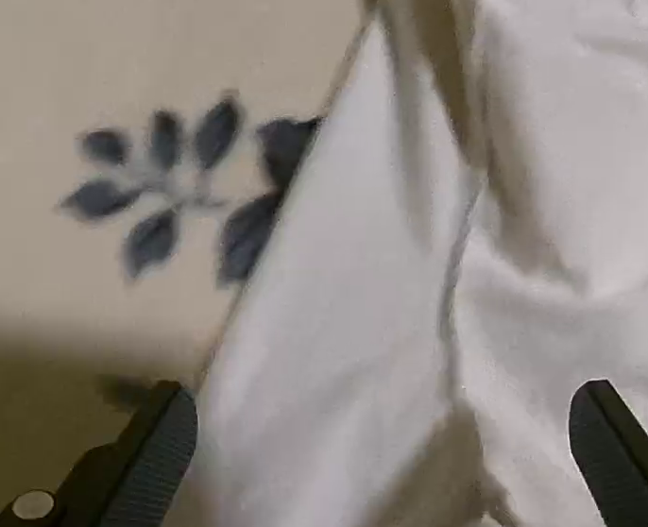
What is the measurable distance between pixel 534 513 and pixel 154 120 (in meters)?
0.164

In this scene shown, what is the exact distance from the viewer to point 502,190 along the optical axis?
17.5cm

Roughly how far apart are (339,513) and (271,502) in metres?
0.019

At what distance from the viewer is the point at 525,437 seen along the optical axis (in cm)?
15.3

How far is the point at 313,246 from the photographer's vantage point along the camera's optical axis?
167 millimetres

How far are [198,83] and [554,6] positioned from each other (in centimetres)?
13.4

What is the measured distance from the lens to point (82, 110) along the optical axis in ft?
0.566

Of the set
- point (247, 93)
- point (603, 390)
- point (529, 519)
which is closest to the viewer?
point (603, 390)

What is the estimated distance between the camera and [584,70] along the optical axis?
0.186m

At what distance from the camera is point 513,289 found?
166mm

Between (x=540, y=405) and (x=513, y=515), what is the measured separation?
0.109 ft

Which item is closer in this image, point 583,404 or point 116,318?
point 583,404

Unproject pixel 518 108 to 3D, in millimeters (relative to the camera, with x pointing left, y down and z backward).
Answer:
(-65, -52, -181)

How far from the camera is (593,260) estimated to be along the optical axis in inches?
6.71

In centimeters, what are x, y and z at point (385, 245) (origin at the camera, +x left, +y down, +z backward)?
(-1.8, -0.5, -16.9)

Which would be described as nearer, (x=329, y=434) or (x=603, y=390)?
(x=603, y=390)

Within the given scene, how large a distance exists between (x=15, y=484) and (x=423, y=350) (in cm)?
12.8

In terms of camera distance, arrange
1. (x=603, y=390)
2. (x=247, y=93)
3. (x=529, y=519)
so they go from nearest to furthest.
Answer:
(x=603, y=390)
(x=529, y=519)
(x=247, y=93)

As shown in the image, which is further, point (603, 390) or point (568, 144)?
point (568, 144)

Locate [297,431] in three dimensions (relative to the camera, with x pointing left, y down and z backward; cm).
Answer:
(0.8, 4.5, -15.2)

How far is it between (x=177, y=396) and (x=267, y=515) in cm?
5.9

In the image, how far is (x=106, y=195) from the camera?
0.548ft

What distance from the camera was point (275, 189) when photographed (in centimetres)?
17.1
